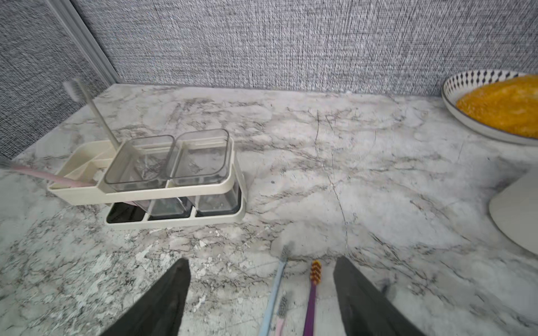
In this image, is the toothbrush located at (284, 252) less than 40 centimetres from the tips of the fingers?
Yes.
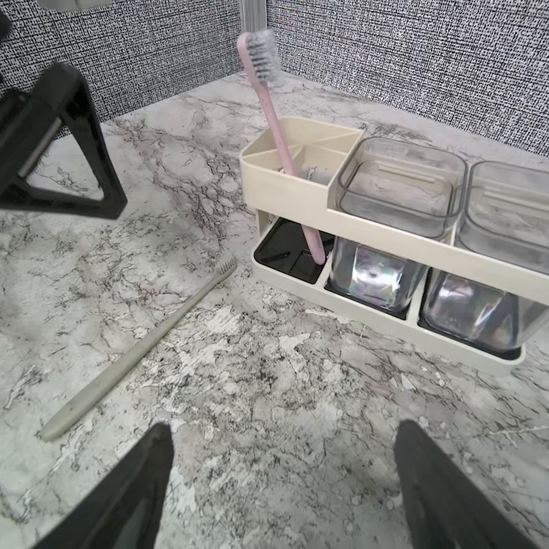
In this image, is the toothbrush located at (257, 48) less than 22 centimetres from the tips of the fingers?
Yes.
